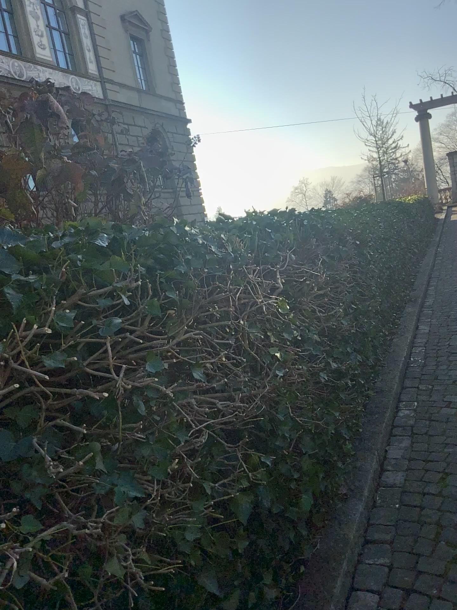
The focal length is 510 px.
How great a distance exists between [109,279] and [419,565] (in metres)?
1.73

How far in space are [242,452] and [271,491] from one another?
0.57ft

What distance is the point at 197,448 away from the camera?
60.6 inches

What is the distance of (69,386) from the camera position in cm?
128

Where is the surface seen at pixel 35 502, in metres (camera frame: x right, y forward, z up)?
(-0.38, 1.00, -0.41)

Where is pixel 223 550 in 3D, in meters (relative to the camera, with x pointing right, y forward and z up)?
(-0.01, 1.45, -0.72)

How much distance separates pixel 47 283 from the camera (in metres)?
1.22

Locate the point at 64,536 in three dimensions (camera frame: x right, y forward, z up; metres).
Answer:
(-0.33, 1.04, -0.49)

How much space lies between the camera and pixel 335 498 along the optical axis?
239cm

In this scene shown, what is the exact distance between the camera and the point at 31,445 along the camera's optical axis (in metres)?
1.05

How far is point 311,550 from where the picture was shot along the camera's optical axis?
210 cm

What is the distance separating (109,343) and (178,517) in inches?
19.3

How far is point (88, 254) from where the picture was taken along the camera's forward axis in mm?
1416

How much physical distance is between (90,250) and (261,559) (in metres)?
1.14

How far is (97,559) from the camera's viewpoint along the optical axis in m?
1.11

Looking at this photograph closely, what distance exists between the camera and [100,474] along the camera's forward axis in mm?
1171
